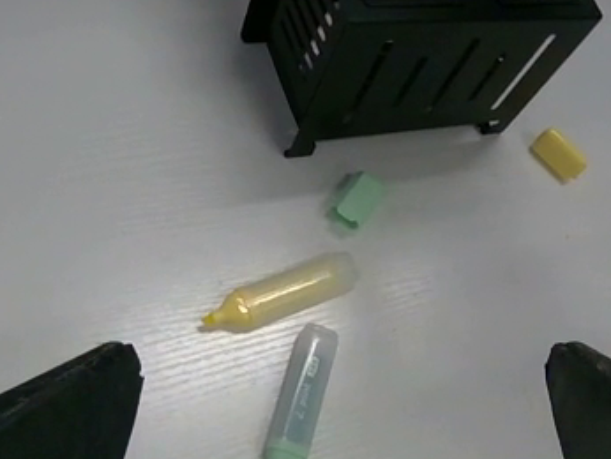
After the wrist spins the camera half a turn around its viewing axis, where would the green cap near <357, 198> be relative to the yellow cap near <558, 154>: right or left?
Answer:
right
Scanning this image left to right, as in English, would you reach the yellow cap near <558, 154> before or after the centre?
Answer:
after
